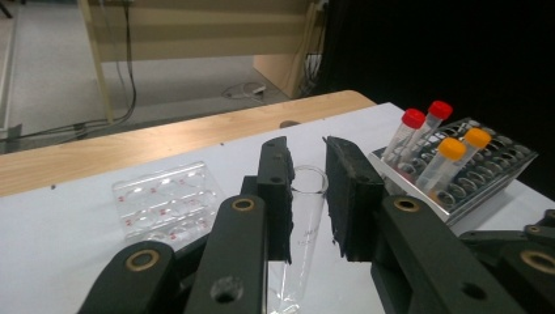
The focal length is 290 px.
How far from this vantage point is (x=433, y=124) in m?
0.315

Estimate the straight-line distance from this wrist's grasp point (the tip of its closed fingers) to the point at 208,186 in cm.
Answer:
15.3

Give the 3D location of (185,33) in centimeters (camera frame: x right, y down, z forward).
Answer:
(-45.8, -61.7, 141.0)

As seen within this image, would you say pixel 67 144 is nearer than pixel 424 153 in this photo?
No

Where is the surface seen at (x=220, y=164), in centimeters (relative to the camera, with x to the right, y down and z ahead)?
(-7.4, 0.9, 37.4)

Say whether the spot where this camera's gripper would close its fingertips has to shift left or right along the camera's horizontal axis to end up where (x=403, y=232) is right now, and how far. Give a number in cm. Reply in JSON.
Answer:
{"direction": "right", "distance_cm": 1.8}

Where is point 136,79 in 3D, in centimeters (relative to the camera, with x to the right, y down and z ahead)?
(-96.1, -53.3, 193.6)

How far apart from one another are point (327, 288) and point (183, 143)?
287 mm

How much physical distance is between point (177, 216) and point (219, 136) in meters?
0.250

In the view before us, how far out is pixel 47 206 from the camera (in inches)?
11.17

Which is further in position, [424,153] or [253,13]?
[253,13]

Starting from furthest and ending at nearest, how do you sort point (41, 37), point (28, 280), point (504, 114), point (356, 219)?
point (41, 37)
point (504, 114)
point (28, 280)
point (356, 219)

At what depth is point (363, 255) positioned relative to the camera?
0.280ft

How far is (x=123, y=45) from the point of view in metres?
1.273

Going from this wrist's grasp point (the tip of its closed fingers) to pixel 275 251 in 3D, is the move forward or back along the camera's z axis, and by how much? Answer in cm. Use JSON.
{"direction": "back", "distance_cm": 2.5}

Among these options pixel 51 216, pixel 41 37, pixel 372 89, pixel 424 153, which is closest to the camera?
pixel 51 216

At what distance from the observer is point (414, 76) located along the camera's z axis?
3.740 feet

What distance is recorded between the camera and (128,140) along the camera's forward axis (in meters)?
0.411

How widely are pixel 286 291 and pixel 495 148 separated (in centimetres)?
39.2

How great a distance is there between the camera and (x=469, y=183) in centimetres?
30.5

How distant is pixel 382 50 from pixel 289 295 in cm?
132.5

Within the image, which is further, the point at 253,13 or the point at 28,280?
the point at 253,13

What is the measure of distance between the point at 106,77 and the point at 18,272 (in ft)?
6.274

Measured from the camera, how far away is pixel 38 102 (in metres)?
1.554

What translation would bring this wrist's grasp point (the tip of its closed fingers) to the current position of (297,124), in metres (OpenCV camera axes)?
(0.028, -0.061, 0.411)

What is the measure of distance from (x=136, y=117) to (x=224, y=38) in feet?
2.162

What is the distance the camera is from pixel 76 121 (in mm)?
1487
